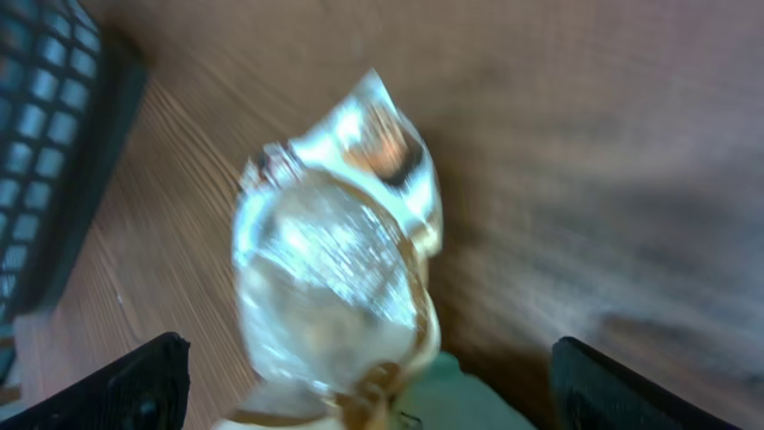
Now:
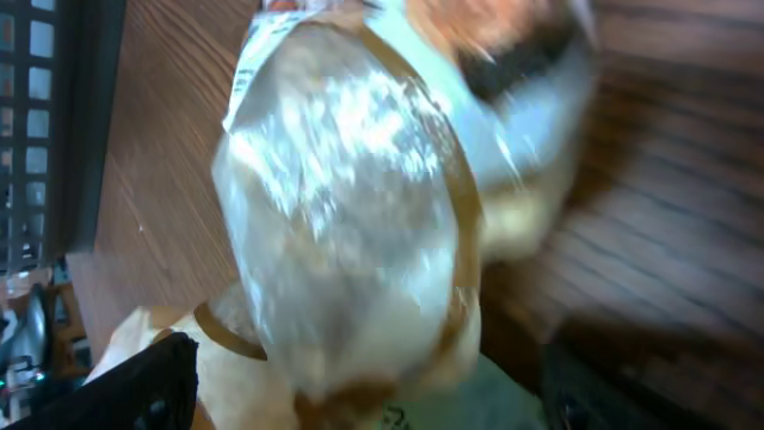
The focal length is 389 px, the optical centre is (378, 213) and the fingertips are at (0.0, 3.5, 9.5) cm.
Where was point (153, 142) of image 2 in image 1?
[148, 224]
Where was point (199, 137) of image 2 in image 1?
[197, 229]
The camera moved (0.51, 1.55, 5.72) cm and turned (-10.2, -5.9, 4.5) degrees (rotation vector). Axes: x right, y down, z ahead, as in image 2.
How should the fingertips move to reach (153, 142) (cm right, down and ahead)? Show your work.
Same point in image 1: (148, 224)
Lens distortion: small
Without the rotation = (148, 224) rotated by (10.2, 5.9, -4.5) degrees = (197, 171)
Shift in x = 197 - 153 = 44 px
Pixels from centre = 197 - 378 = -181 px
Depth = (focal length × move right - pixels from centre × move ahead) / shift = (389 × 0.51 - (-181) × 5.72) / 44 = (198.39 - (-1035.32)) / 44 = 1233.71 / 44 = 28.0 cm
Right of the camera ≈ -16.4 cm
Down from the camera ≈ -5.2 cm
From the fingertips = (right, down, depth) - fingertips = (-16.4, -5.2, 28.0) - (0.0, 3.5, 9.5) = (-16.4, -8.7, 18.5) cm
Would the fingertips close on that exact spot? no
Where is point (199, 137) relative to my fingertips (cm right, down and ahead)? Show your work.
Same point in image 1: (197, 229)
Lens distortion: small
Without the rotation = (197, 229) rotated by (10.2, 5.9, -4.5) degrees = (242, 172)
Shift in x = 242 - 199 = 43 px
Pixels from centre = 242 - 378 = -136 px
Depth = (focal length × move right - pixels from centre × move ahead) / shift = (389 × 0.51 - (-136) × 5.72) / 43 = (198.39 - (-777.92)) / 43 = 976.31 / 43 = 22.7 cm
Right of the camera = (x - centre x) × depth / focal length = (199 - 378) × 22.7 / 389 = -10.4 cm
Down from the camera = (y - centre y) × depth / focal length = (137 - 213) × 22.7 / 389 = -4.4 cm
From the fingertips = (right, down, depth) - fingertips = (-10.4, -4.4, 22.7) - (0.0, 3.5, 9.5) = (-10.4, -7.9, 13.2) cm
Would the fingertips close on that exact spot? no
